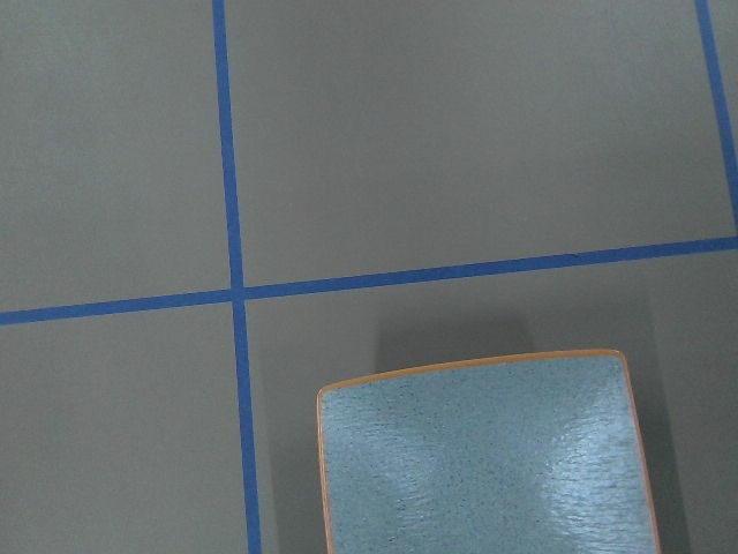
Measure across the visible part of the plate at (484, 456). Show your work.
True size ≈ 21.1 cm
Opposite edges: (319, 463), (644, 450)
Size in pixels = √((644 - 319)² + (463 - 450)²) = 325 px
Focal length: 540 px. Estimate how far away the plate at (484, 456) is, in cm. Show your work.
Distance = focal length × true size / size in pixels = 540 × 21.1 / 325 = 35.1 cm
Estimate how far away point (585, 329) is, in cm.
42.0
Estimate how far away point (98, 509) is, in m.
0.417
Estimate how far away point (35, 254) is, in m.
0.441
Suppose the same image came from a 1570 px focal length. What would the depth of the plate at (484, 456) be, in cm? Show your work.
Distance = focal length × true size / size in pixels = 1570 × 21.1 / 325 = 101.9 cm
